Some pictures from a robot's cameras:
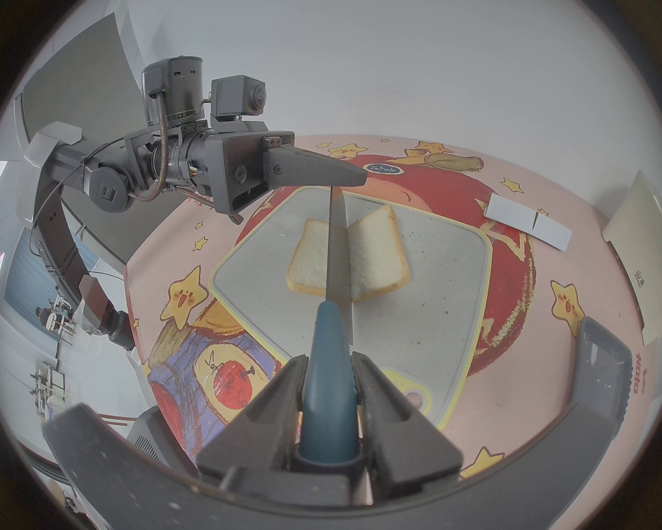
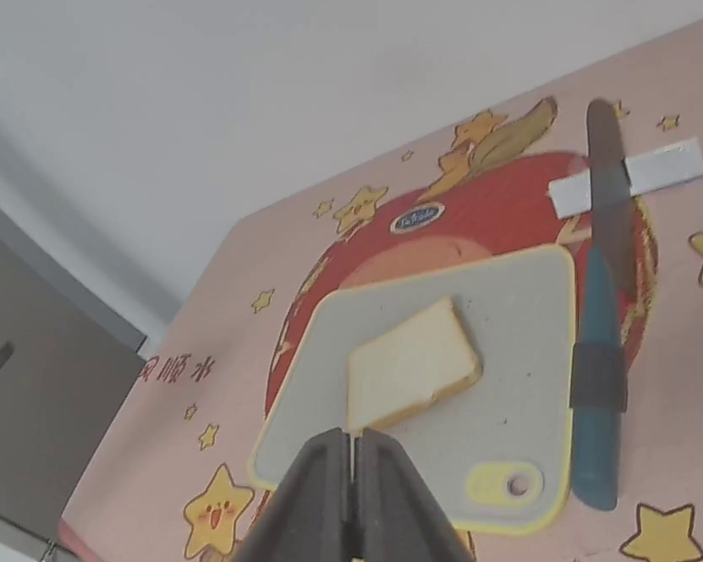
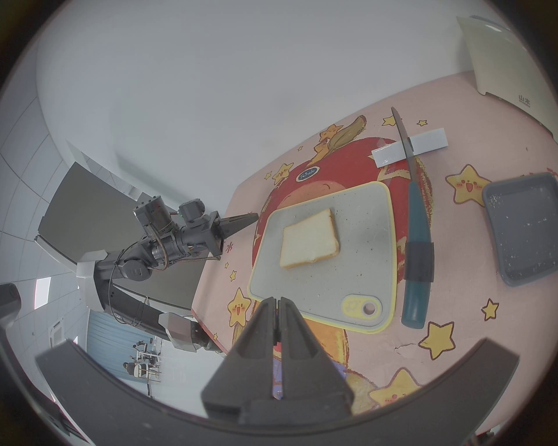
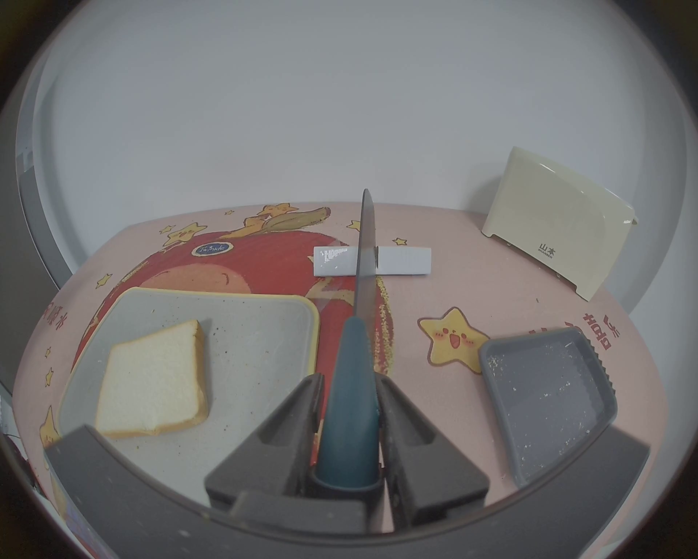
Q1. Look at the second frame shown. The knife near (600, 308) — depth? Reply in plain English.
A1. It's 19.8 cm away.

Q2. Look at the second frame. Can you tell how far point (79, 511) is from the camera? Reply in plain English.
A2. Point (79, 511) sits about 48.3 cm away.

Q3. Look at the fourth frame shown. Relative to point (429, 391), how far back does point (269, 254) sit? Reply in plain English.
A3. 10.9 cm behind.

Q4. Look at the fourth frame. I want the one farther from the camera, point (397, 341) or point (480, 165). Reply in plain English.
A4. I'd go with point (480, 165).

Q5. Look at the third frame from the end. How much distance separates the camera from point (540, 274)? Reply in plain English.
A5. Point (540, 274) sits about 30.1 cm away.

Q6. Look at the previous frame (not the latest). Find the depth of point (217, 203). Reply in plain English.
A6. Roughly 93.1 cm.

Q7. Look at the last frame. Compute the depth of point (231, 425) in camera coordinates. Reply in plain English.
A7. 7.9 cm from the camera.

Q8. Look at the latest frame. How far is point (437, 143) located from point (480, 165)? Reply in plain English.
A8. Roughly 11.4 cm.

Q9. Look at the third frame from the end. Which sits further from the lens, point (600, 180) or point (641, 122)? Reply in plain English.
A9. Point (641, 122) is the farther one.

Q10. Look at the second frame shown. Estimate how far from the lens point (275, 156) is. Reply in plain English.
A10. I'd say 67.3 cm.

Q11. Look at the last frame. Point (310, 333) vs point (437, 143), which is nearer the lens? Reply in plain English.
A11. Point (310, 333).

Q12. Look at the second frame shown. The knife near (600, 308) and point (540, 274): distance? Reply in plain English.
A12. It's about 10.6 cm.

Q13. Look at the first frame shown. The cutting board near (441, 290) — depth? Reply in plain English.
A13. 12.9 cm from the camera.

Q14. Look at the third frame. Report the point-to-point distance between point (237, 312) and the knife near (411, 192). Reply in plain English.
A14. About 35.1 cm, straight-line.

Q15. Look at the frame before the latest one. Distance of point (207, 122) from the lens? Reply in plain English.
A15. Approximately 43.0 cm.

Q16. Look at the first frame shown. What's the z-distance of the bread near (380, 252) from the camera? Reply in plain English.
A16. It's 14.9 cm away.

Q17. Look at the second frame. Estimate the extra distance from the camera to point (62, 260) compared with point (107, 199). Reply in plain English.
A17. 35.1 cm, approximately.

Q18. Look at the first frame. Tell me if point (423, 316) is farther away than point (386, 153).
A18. nope

